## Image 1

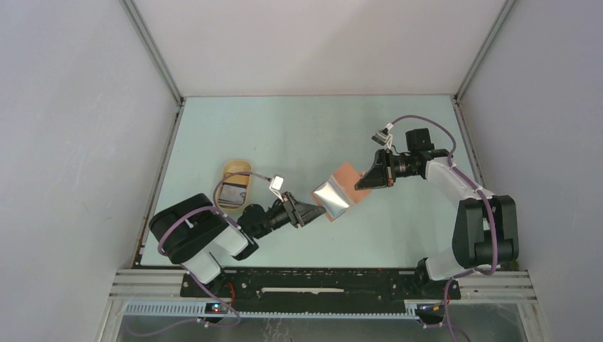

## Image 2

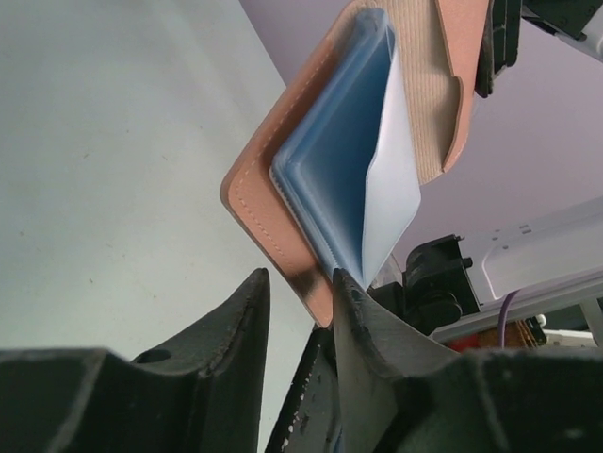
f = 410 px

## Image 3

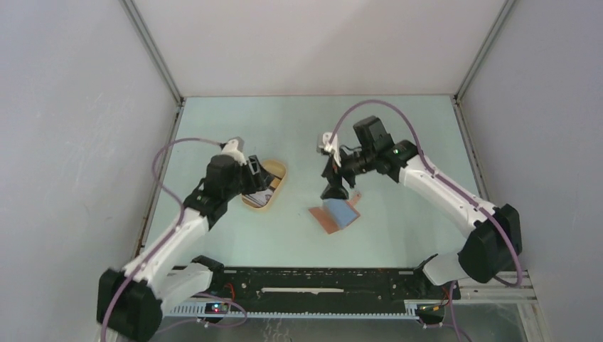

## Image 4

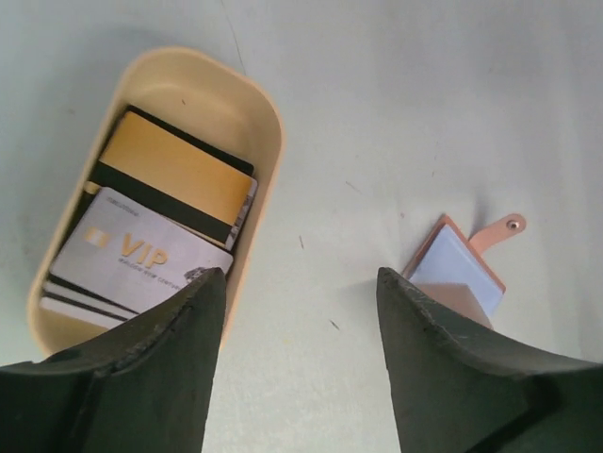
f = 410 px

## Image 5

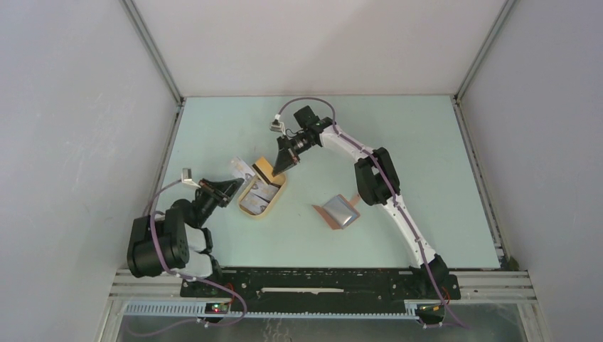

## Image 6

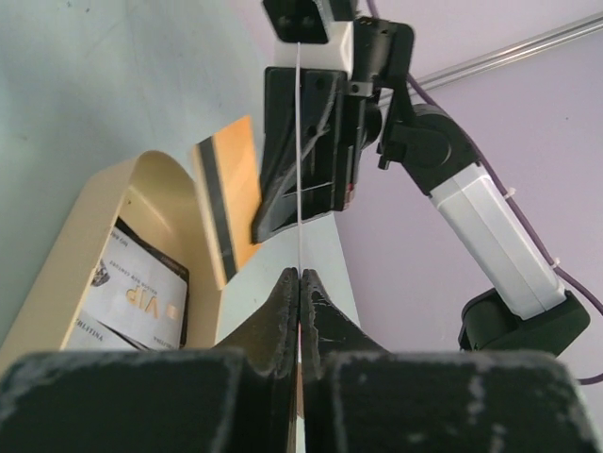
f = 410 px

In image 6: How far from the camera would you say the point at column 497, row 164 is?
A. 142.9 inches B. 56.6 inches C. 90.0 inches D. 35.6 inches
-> D
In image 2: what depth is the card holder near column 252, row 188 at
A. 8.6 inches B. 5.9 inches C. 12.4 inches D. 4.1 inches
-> D
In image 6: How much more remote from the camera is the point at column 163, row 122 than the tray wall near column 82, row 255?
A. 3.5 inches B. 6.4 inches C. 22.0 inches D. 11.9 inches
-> B
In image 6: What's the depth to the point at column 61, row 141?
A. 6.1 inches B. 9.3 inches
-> B
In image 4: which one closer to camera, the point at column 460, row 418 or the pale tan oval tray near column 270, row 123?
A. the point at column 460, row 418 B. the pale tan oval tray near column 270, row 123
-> A
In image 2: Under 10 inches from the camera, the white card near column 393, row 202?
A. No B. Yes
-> B
